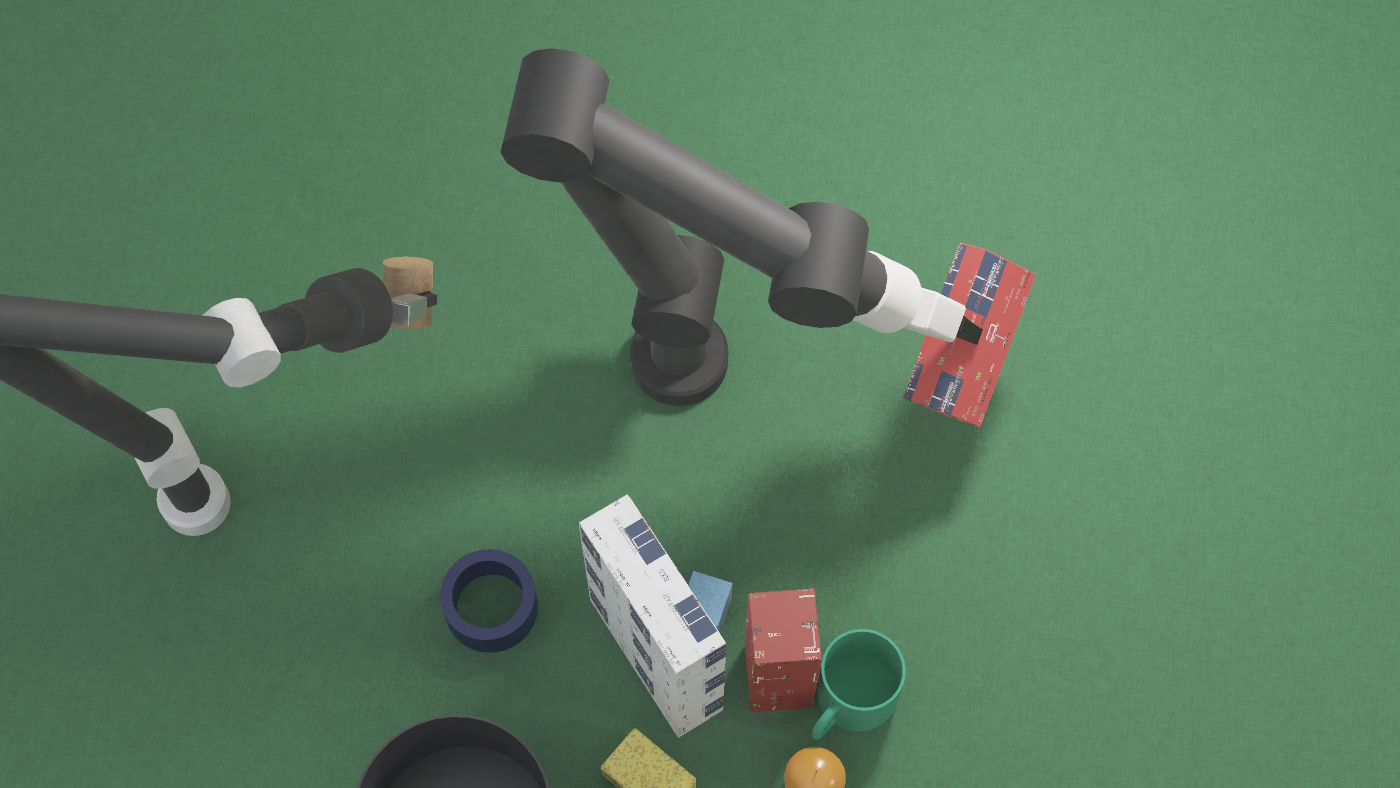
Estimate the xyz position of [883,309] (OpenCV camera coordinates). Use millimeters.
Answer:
(181, -83, 2066)

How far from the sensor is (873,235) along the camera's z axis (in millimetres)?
2484

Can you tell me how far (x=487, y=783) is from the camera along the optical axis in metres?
2.219

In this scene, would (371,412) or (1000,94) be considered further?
(1000,94)

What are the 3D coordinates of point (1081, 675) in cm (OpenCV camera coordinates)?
(41.3, 30.5, 227.1)

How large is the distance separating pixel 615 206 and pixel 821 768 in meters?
0.620

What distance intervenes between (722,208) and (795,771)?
1.993 ft

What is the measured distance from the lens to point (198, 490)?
227.4 cm

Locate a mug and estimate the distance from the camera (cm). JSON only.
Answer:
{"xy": [859, 681], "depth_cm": 226.3}

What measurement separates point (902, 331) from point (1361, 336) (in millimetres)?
532

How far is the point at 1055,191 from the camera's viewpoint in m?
2.507

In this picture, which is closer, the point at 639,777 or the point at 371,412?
the point at 639,777

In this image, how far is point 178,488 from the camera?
2.240m

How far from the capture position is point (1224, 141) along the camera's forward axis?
2535 millimetres

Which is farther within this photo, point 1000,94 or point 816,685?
point 1000,94

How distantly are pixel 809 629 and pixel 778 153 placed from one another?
26.73 inches

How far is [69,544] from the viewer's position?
91.67 inches

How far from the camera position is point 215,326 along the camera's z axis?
1.944m
